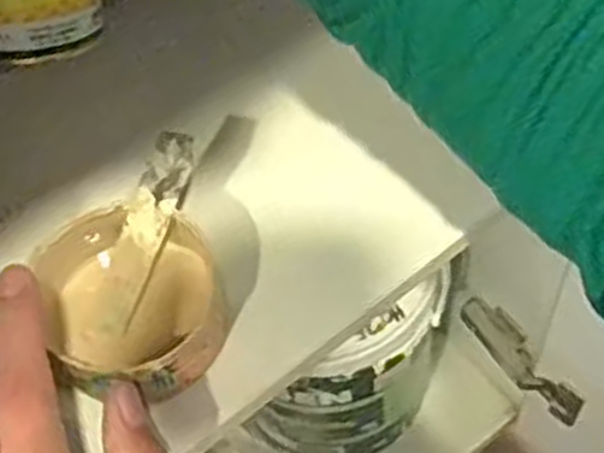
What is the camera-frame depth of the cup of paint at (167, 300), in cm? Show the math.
Edges: (45, 302), (226, 302)
True size across the line of sight ≈ 8.3 cm
Apparent size = 226 - 45 = 181 px
Focal length ≈ 940 px
Depth = focal length × true size / apparent size = 940 × 8.3 / 181 = 43.1 cm
